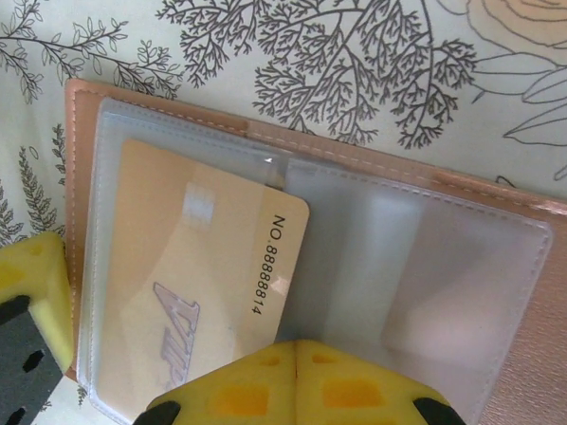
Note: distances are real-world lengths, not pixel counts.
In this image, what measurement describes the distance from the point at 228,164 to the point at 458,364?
0.07 meters

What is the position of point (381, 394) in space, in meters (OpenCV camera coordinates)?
(0.018, 0.033, 0.066)

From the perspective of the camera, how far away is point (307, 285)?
0.09 meters

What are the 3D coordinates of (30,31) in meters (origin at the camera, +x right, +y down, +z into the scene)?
(-0.079, -0.056, 0.117)

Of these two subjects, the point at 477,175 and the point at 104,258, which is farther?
the point at 104,258

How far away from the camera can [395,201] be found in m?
0.08

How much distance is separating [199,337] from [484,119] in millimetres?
91

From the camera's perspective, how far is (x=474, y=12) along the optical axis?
0.07m

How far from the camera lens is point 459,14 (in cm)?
7.3

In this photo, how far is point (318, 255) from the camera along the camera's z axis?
0.09m

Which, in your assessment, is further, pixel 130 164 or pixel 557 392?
pixel 130 164

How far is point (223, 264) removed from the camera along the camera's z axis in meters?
0.10

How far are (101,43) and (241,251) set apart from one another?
73 millimetres

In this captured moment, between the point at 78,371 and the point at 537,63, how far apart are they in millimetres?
163

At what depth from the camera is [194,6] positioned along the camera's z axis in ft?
0.31

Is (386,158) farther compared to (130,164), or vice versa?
(130,164)

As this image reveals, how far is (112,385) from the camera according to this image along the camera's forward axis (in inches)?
4.98

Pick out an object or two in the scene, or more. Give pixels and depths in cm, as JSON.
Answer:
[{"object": "card holder", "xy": [554, 313], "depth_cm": 7.5}]
